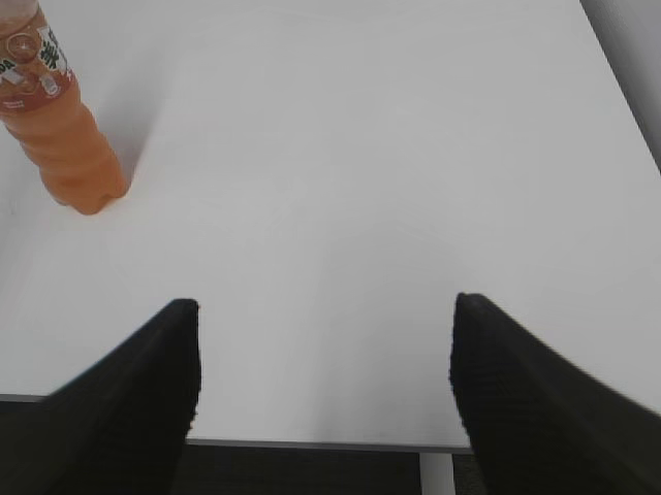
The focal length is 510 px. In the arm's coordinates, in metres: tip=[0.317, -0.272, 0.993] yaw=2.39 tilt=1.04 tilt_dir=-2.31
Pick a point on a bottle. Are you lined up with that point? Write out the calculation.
Bottle: pixel (62, 133)
Where the gripper would land if lowered straight down: (332, 488)
Offset right in the image ~ -0.190 m
Offset up in the image ~ 0.226 m
Image right, in the arm's axes = (cos(yaw), sin(yaw)) = (cos(2.39), sin(2.39)) = (-0.731, 0.683)
Image up, in the arm's axes = (-sin(yaw), cos(yaw)) = (-0.683, -0.731)
Move = offset right * image right + offset up * image up = -0.190 * (-0.731, 0.683) + 0.226 * (-0.683, -0.731) = (-0.015, -0.295) m
Target = tip + move = (0.317, -0.272) + (-0.015, -0.295) = (0.302, -0.567) m
Length of the move = sqrt((-0.015)**2 + (-0.295)**2) = 0.295 m
Lined up (within 0.02 m)? 0.295 >= 0.02, so no
